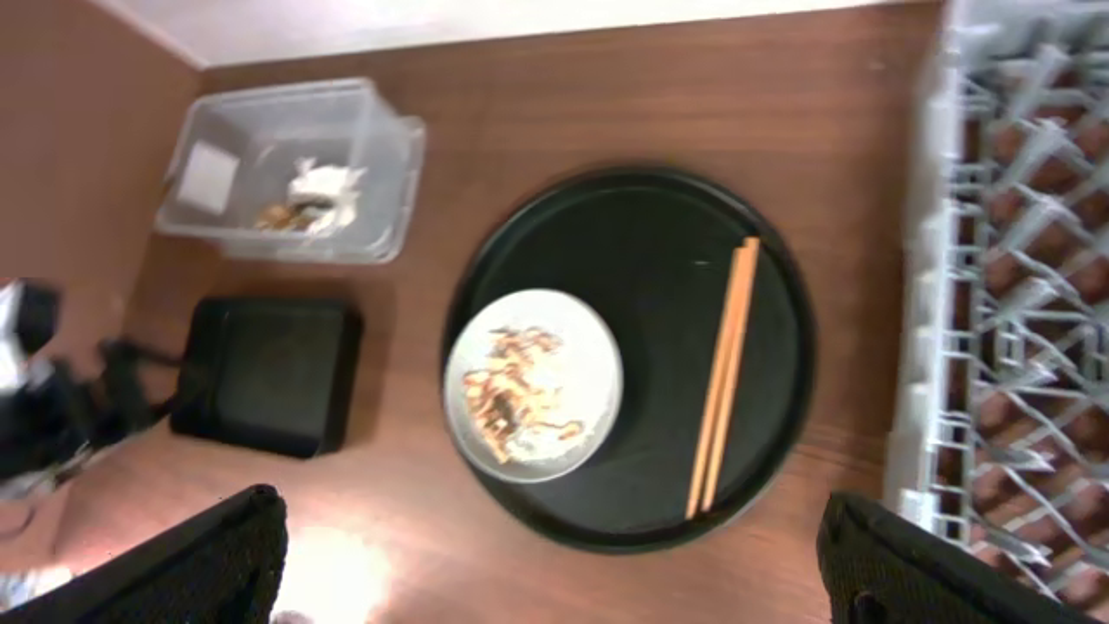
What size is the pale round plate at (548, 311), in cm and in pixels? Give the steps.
True size ≈ 18.6 cm
Opposite edges: (532, 290), (532, 481)
Apparent size = 481 - 290 = 191 px
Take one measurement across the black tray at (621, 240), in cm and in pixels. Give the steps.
True size ≈ 35.6 cm
Opposite edges: (582, 175), (684, 539)
Apparent size = √((684 - 582)² + (539 - 175)²) = 378 px
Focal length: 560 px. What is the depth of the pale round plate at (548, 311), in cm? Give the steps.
Distance = focal length × true size / apparent size = 560 × 18.6 / 191 = 54.5 cm
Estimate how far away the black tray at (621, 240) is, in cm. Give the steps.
Distance = focal length × true size / apparent size = 560 × 35.6 / 378 = 52.7 cm
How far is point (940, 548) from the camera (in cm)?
7.1
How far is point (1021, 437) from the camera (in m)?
0.397
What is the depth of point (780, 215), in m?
0.509
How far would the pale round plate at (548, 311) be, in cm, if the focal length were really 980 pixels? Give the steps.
Distance = focal length × true size / apparent size = 980 × 18.6 / 191 = 95.4 cm
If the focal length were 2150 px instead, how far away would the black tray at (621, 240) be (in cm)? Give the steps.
Distance = focal length × true size / apparent size = 2150 × 35.6 / 378 = 202.5 cm
